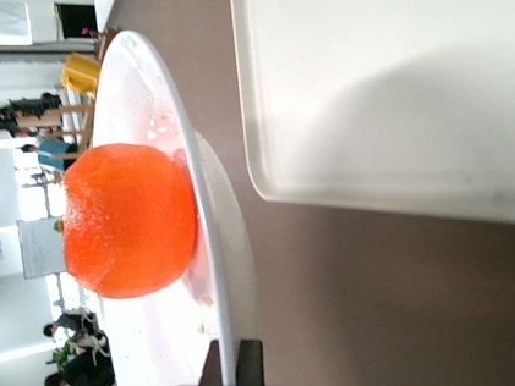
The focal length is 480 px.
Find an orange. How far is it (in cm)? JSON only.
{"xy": [130, 219], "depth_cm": 18.6}
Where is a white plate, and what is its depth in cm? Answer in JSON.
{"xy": [163, 330], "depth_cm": 25.0}
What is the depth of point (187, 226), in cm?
19.9
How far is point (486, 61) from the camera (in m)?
0.192
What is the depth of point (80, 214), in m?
0.183
